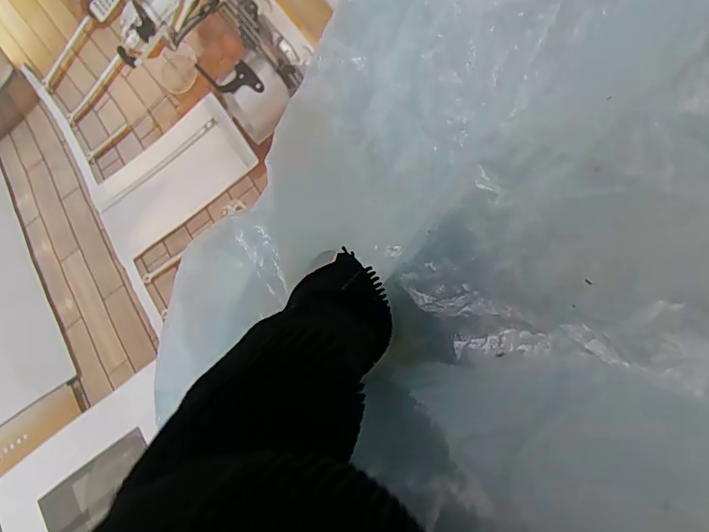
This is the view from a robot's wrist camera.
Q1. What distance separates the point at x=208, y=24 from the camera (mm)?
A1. Approximately 583 mm.

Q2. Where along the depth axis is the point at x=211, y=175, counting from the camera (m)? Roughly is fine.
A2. The camera is 0.56 m from the point at x=211, y=175.

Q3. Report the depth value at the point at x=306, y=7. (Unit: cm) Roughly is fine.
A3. Its depth is about 54 cm.

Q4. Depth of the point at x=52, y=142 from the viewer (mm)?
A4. Around 656 mm.

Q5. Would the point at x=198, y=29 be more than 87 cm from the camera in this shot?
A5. no

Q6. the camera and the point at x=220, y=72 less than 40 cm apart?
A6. no

